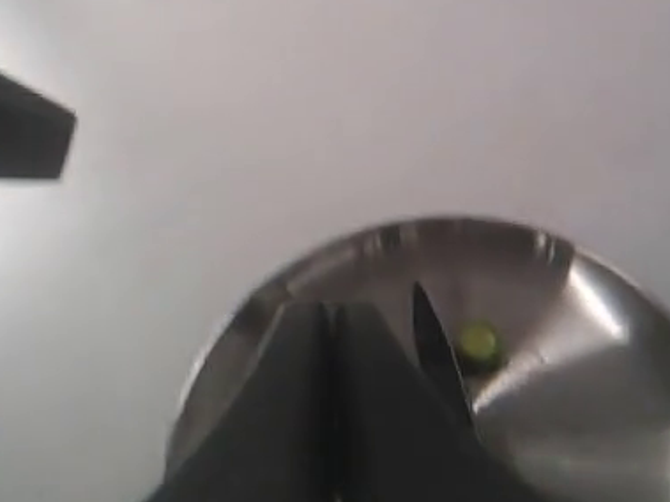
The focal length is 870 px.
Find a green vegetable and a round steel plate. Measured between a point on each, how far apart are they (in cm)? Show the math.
Green vegetable: pixel (478, 342), depth ≈ 45.2 cm
Round steel plate: pixel (600, 407), depth ≈ 41.7 cm
Offset across the image ≈ 5.5 cm
Depth offset = 45.2 - 41.7 = 3.5 cm
Distance = √(offset across the image² + depth offset²) = √(5.5² + 3.5²) = 6.5 cm
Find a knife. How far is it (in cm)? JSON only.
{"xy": [433, 350], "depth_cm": 44.3}
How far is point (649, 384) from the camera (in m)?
0.42
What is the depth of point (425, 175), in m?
0.58
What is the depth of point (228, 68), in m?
0.73
